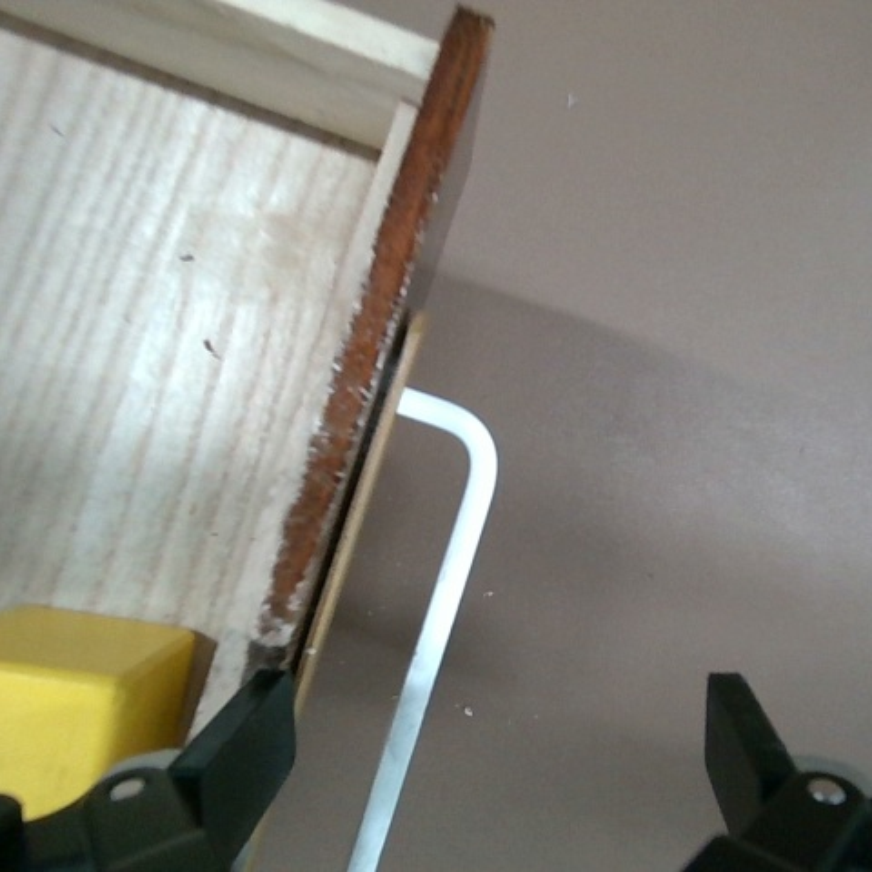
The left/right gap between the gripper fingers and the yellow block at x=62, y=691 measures 9.5 centimetres to the left.
